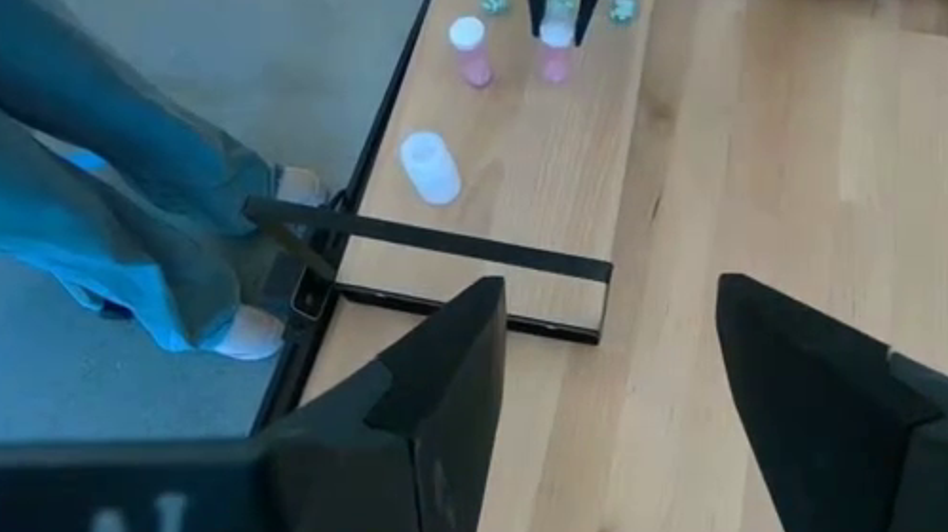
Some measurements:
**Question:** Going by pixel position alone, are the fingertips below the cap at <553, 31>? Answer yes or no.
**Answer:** yes

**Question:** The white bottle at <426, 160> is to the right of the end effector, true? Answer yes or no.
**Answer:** no

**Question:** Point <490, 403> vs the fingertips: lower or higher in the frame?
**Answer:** lower

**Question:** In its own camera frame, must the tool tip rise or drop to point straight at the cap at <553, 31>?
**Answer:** up

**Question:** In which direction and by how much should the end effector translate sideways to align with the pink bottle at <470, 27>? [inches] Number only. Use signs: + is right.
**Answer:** -3.2

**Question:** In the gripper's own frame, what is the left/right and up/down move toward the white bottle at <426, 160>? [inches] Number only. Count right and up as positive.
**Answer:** [-4.1, -2.7]

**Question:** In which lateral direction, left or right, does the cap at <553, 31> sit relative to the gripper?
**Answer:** left

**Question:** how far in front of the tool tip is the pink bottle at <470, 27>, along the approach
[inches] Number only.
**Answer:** 15.0

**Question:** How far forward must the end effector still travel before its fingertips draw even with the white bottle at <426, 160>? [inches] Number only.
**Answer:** 12.1

